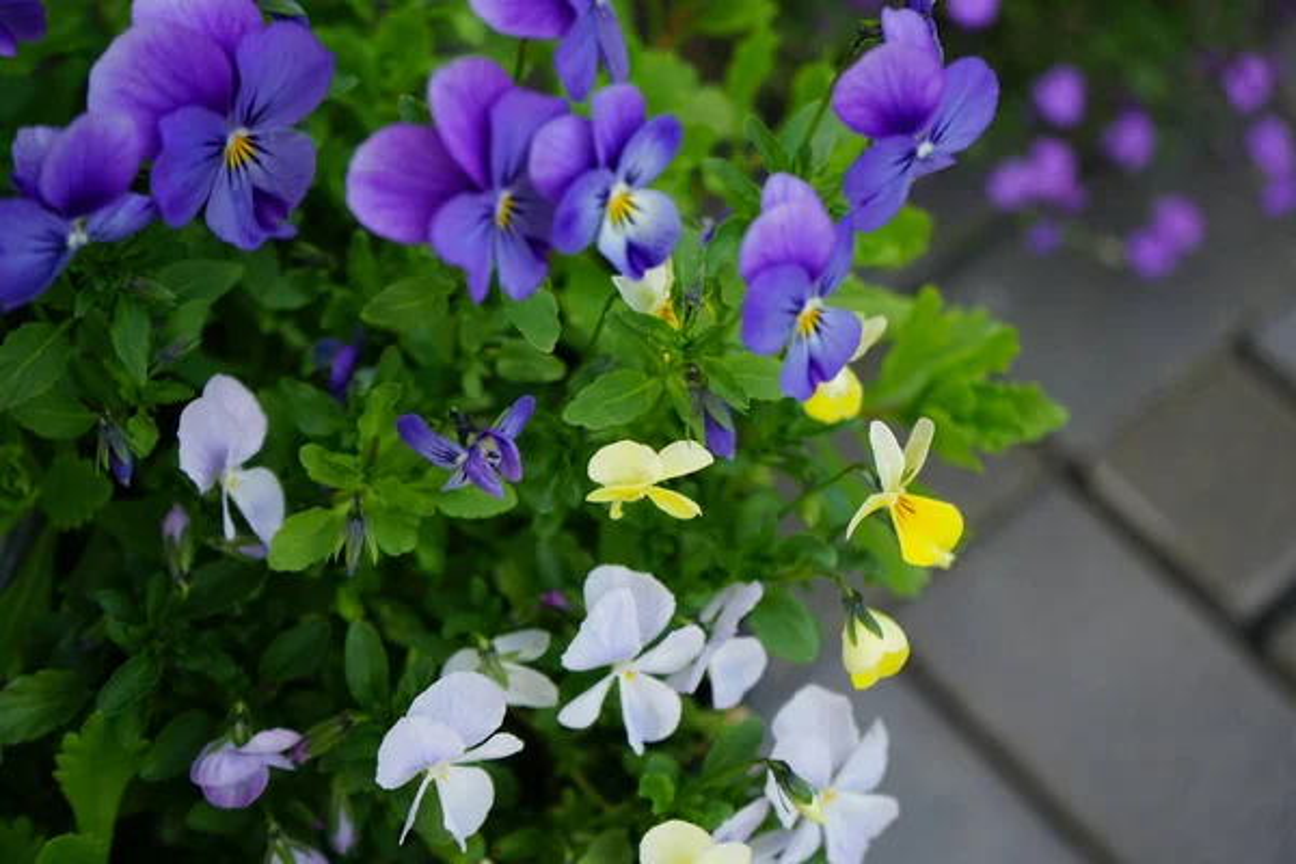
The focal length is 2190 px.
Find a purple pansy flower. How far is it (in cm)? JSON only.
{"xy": [463, 180], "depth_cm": 39.4}
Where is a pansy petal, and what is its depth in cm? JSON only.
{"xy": [160, 76], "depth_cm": 38.8}
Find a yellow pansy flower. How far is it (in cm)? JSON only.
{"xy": [906, 508], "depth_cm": 42.0}
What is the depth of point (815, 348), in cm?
40.3
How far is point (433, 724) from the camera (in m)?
0.404
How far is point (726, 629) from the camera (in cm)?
43.4
